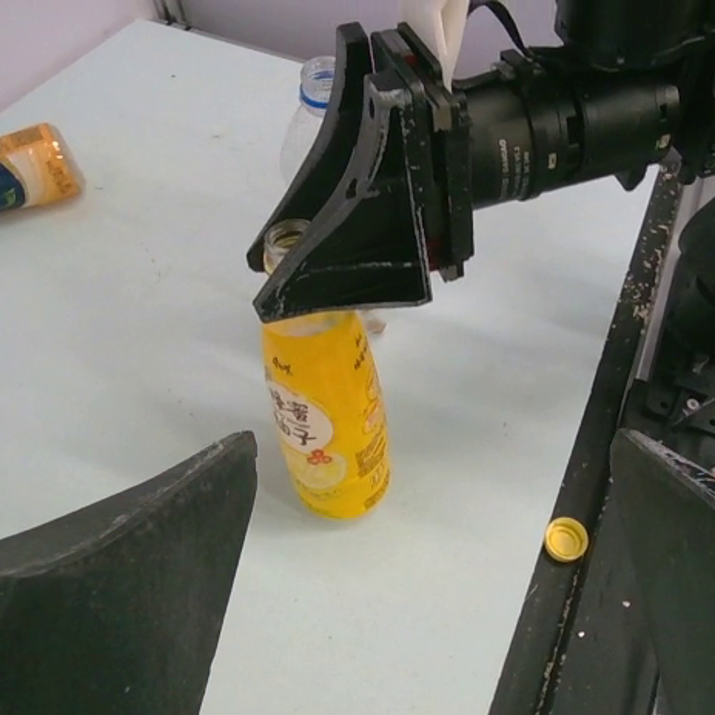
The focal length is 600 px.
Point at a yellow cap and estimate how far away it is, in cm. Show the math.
Position in the image: (567, 538)
Edges: (544, 540), (587, 540)
Size in the image = 587 - 544 = 43 px
Physical size: about 3.1 cm
Distance = focal length * physical size / size in the image = 600 * 3.1 / 43 = 43.3 cm
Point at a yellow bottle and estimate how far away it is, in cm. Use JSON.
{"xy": [321, 376], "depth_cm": 31.3}
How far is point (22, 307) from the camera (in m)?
0.517
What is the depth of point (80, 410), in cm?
46.6
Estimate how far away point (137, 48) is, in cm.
74.9
